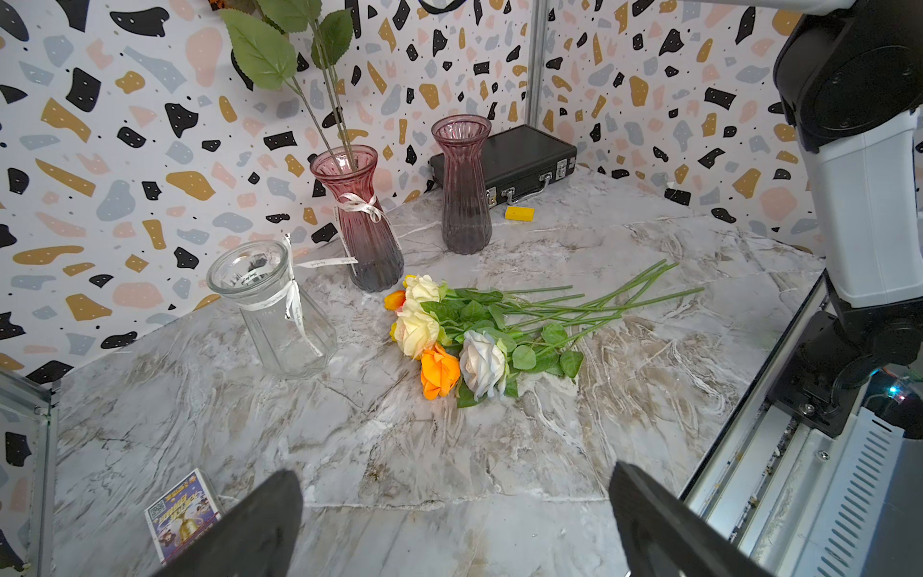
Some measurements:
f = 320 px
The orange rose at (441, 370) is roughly 5.0 centimetres across.
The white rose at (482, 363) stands 8.1 centimetres high.
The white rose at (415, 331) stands 8.5 centimetres high.
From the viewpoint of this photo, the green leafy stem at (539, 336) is 49.2 centimetres away.
